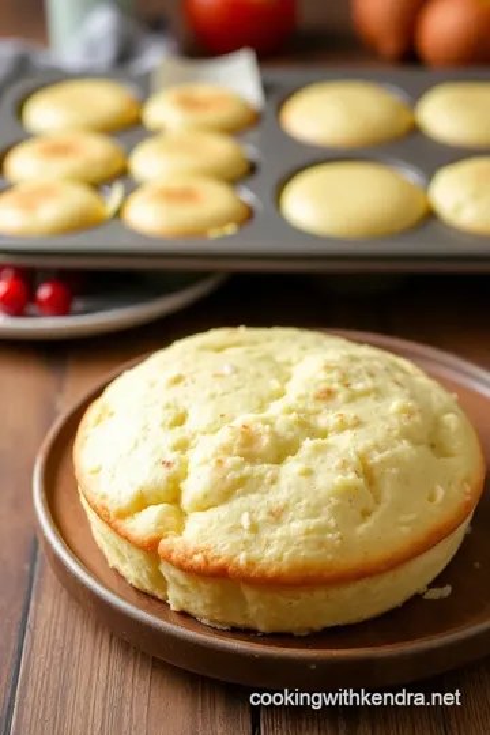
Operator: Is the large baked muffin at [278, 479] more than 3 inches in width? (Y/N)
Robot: Y
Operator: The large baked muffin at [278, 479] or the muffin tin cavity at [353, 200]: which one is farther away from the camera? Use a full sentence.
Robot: Between the muffin tin cavity at [353, 200] and the large baked muffin at [278, 479], the one that lies farther from the camera is the muffin tin cavity.
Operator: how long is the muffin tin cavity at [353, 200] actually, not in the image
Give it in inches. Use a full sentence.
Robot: The estimate for the length of the muffin tin cavity at [353, 200] is 2.7 inches.
